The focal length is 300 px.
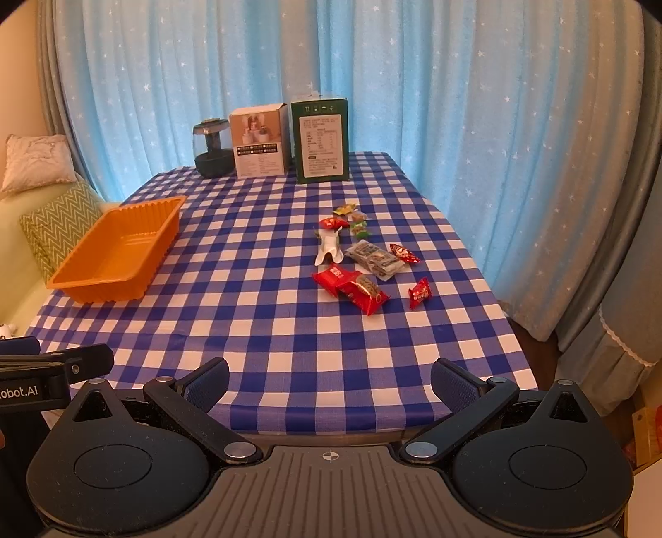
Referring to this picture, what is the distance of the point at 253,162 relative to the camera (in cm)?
76.0

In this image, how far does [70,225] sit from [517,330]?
2166 millimetres

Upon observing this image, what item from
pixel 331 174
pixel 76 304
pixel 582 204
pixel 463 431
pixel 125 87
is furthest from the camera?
pixel 125 87

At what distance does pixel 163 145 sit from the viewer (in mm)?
1090

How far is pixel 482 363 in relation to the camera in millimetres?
321

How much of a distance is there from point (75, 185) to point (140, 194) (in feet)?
2.571

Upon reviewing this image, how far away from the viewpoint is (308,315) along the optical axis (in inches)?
15.57

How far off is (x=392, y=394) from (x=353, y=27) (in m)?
0.970

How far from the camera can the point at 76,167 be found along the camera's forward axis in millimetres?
1164

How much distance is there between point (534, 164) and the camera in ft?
2.786

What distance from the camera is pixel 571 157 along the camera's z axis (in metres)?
0.791

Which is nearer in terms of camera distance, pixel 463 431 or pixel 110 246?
pixel 463 431

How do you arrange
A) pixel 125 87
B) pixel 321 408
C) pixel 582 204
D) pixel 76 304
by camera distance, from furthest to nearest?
1. pixel 125 87
2. pixel 582 204
3. pixel 76 304
4. pixel 321 408

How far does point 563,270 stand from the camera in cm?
101.3

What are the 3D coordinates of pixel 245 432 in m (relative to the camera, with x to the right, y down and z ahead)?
(-0.083, 0.142, 0.271)

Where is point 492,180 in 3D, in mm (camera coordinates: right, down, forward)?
(547, -359, 899)

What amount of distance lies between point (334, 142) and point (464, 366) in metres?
0.564

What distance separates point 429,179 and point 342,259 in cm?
68.7

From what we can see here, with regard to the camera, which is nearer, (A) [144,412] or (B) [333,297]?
(A) [144,412]

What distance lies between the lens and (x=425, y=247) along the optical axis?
0.503 metres

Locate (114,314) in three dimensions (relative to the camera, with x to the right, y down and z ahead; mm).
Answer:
(-342, 45, 404)

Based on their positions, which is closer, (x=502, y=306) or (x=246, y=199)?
(x=246, y=199)

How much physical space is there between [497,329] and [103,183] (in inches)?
71.96
